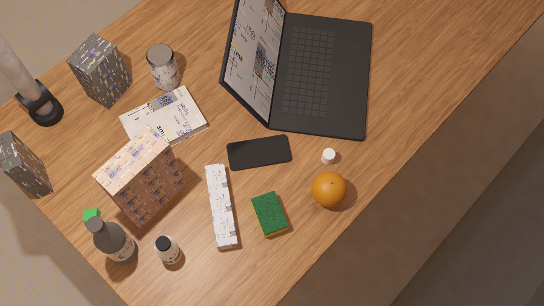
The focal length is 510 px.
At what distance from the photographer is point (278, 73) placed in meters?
1.315

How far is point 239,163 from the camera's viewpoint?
1.218 meters

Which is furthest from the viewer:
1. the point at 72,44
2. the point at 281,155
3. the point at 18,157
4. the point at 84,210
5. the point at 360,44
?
the point at 72,44

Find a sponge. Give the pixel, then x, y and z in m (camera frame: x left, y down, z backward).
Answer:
(269, 214), at (0.005, 0.137, -1.145)

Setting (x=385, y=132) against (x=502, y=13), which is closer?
(x=385, y=132)

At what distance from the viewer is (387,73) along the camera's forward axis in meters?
1.338

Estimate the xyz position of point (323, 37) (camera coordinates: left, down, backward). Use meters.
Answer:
(-0.137, -0.310, -1.362)

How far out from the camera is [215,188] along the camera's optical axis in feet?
3.815

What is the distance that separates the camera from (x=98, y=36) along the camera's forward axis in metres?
1.164

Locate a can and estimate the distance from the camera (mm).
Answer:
(163, 67), 1194 mm

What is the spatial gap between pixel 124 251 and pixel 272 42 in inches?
24.78

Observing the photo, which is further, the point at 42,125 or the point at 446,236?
the point at 446,236

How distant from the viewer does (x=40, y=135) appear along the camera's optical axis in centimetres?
124.3

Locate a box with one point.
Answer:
(221, 206)

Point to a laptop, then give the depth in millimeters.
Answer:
(299,70), 1319 millimeters

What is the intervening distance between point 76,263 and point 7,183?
1.346ft

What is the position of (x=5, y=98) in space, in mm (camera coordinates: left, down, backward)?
(1039, -214, -1981)

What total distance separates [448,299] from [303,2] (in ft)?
2.846

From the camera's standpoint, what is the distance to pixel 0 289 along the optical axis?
1.697 meters

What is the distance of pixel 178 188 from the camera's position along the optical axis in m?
1.181

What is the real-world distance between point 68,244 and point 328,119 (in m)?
1.059
